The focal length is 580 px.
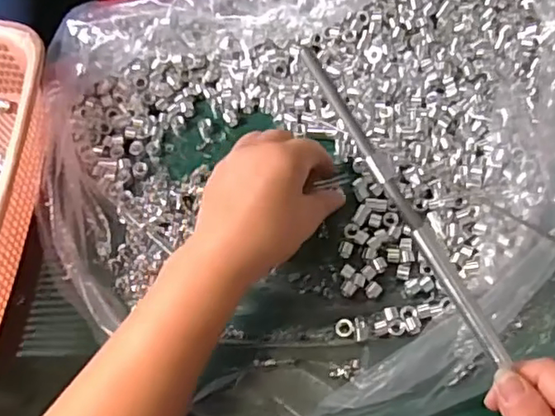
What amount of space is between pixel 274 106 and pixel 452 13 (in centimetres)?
17.2

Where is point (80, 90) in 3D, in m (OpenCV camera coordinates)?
(-0.164, -0.099, 0.507)

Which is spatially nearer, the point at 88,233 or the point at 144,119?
the point at 88,233

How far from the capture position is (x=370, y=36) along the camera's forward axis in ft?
1.618

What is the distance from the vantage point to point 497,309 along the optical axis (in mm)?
393

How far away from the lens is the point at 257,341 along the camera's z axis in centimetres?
41.0

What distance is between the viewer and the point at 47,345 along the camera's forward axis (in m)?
0.443

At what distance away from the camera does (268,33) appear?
51.0cm

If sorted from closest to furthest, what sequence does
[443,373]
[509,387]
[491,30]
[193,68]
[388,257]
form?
[509,387] < [443,373] < [388,257] < [491,30] < [193,68]

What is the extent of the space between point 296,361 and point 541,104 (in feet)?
0.882

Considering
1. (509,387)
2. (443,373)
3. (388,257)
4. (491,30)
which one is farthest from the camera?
(491,30)

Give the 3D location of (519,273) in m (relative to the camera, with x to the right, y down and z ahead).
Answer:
(0.172, 0.047, 0.394)

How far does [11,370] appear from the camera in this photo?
0.430m

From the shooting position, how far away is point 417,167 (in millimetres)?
445

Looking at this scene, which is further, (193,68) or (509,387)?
(193,68)

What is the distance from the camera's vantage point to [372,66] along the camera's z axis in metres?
0.487

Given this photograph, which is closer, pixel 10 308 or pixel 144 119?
pixel 10 308

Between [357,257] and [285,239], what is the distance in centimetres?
7.8

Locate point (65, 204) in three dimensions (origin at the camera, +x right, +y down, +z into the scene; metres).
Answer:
(-0.161, -0.003, 0.462)

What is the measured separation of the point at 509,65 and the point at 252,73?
214 millimetres

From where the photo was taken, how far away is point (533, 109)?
431 millimetres

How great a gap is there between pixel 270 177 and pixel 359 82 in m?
0.162

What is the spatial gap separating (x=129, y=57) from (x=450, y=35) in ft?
0.898
